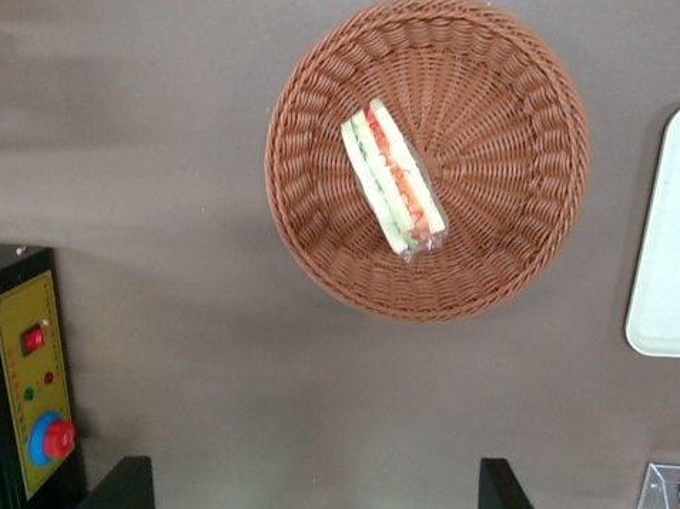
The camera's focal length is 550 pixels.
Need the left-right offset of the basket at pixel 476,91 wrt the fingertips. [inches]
Right by 4.8in.
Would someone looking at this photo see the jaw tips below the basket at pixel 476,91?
Yes.
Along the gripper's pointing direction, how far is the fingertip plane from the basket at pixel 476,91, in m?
~0.386m.
